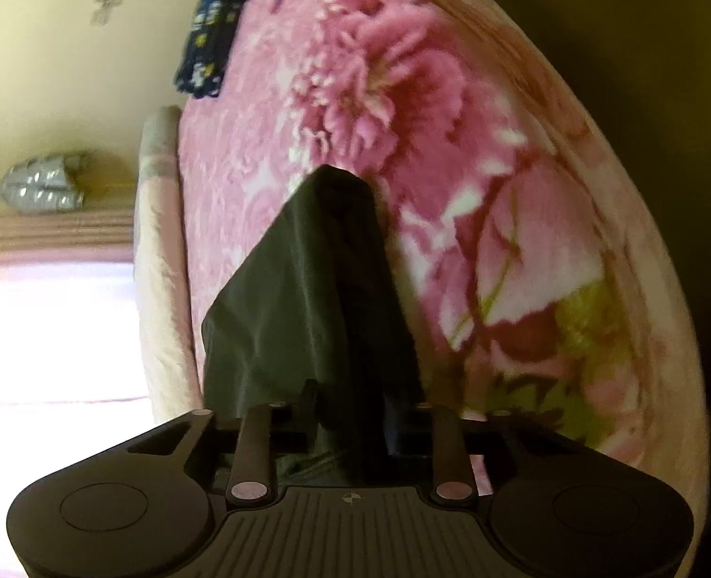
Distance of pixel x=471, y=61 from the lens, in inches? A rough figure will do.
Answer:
6 inches.
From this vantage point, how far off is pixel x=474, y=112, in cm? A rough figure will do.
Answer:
15 centimetres.
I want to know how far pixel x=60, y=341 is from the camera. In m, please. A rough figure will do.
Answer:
1.40 metres.
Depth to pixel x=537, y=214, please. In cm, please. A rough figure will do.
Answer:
13 centimetres.
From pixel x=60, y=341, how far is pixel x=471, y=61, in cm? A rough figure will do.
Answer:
214 centimetres.
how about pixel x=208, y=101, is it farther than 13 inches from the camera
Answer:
Yes.
